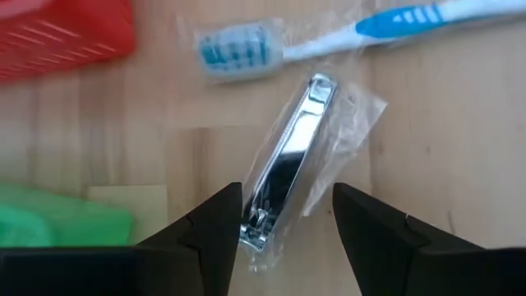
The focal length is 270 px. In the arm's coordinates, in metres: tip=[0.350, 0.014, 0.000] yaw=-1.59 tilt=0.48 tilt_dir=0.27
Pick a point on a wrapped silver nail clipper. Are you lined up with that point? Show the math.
Wrapped silver nail clipper: pixel (287, 160)
Going straight down, the gripper lands at: (290, 196)
Offset right in the image ≈ -0.001 m
Offset up in the image ≈ 0.015 m
Image right, in the arm's axes = (cos(yaw), sin(yaw)) = (cos(-1.59), sin(-1.59)) = (-0.019, -1.000)
Image up, in the arm's axes = (-sin(yaw), cos(yaw)) = (1.000, -0.019)
Move = offset right * image right + offset up * image up = -0.001 * (-0.019, -1.000) + 0.015 * (1.000, -0.019) = (0.015, 0.001) m
New position = tip + move = (0.350, 0.014) + (0.015, 0.001) = (0.365, 0.015) m
Distance to move = sqrt(0.015^2 + 0.001^2) = 0.015 m
Lined up (within 0.02 m)? 0.015 < 0.02, so yes
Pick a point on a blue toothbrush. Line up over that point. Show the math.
Blue toothbrush: pixel (345, 37)
Going straight down, the gripper lands at: (290, 196)
Offset right in the image ≈ 0.025 m
Offset up in the image ≈ 0.068 m
Image right, in the arm's axes = (cos(yaw), sin(yaw)) = (cos(-1.59), sin(-1.59)) = (-0.019, -1.000)
Image up, in the arm's axes = (-sin(yaw), cos(yaw)) = (1.000, -0.019)
Move = offset right * image right + offset up * image up = 0.025 * (-0.019, -1.000) + 0.068 * (1.000, -0.019) = (0.068, -0.026) m
New position = tip + move = (0.350, 0.014) + (0.068, -0.026) = (0.418, -0.012) m
Distance to move = sqrt(0.068^2 + (-0.026)^2) = 0.073 m
Lined up before the move (within 0.02 m)? 0.073 >= 0.02, so no
